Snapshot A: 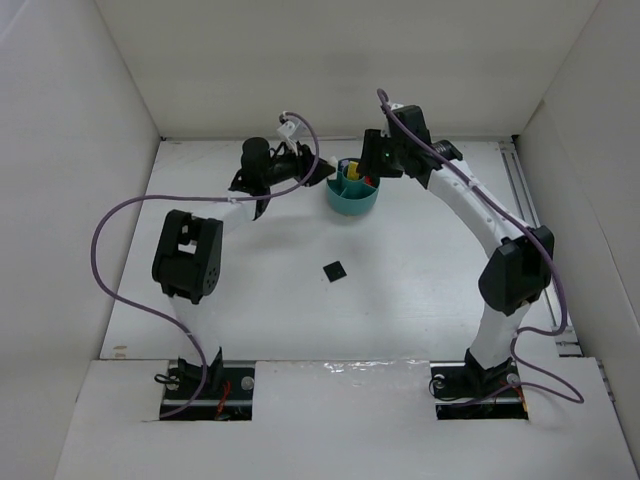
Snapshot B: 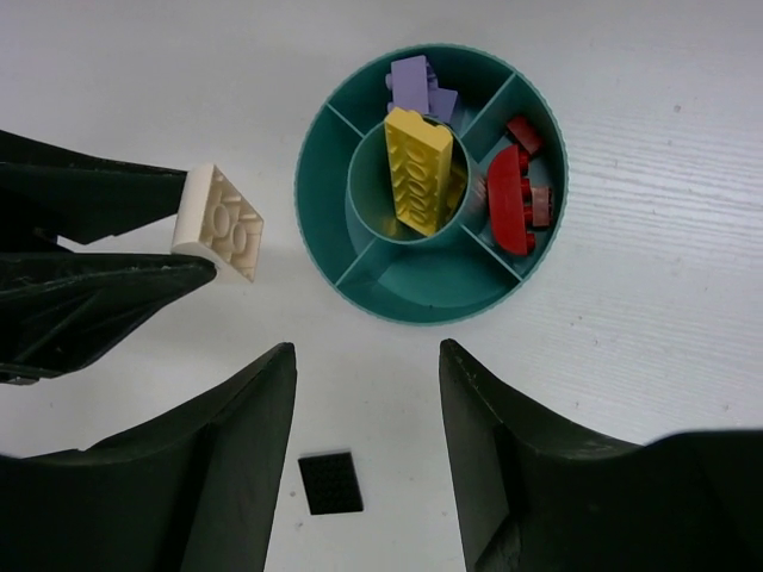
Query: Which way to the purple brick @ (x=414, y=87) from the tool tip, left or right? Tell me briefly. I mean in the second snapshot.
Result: Relative to the end effector, the purple brick @ (x=414, y=87) falls on the right.
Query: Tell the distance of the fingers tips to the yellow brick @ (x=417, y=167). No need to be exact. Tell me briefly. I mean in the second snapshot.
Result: The yellow brick @ (x=417, y=167) is located 5 inches from the end effector's fingertips.
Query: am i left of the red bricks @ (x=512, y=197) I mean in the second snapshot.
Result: Yes
